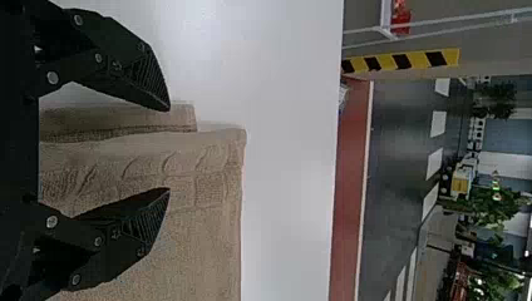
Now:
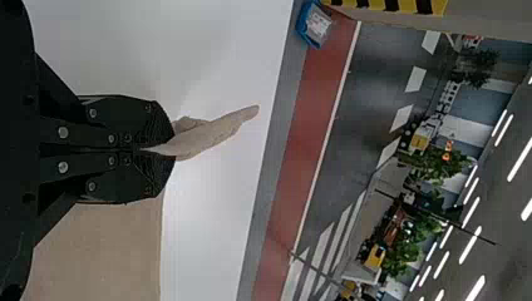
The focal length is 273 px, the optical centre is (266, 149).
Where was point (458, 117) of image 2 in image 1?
[494, 152]
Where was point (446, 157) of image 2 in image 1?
[497, 197]
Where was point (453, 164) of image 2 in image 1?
[508, 204]
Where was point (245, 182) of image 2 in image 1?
[317, 289]
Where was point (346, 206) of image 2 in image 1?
[400, 269]
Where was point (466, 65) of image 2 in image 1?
[485, 100]
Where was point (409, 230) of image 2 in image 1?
[480, 288]
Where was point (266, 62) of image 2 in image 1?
[324, 156]
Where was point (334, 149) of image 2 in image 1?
[373, 209]
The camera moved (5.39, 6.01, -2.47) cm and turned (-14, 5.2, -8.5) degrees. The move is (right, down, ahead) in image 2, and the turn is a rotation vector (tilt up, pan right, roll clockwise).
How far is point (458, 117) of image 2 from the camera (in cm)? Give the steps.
Match in image 1: (494, 152)
Lens distortion: small
Without the rotation = (494, 152) rotated by (14, -5.2, 8.5) degrees = (459, 117)
Disparity in x = 459 - 458 = 1 px, too small to triangulate
Depth by eye ≈ 1271.3 cm
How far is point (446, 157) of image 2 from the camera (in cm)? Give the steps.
Match in image 1: (497, 197)
Lens distortion: small
Without the rotation = (497, 197) rotated by (14, -5.2, 8.5) degrees = (449, 158)
Disparity in x = 449 - 446 = 3 px, too small to triangulate
Depth by eye ≈ 788.6 cm
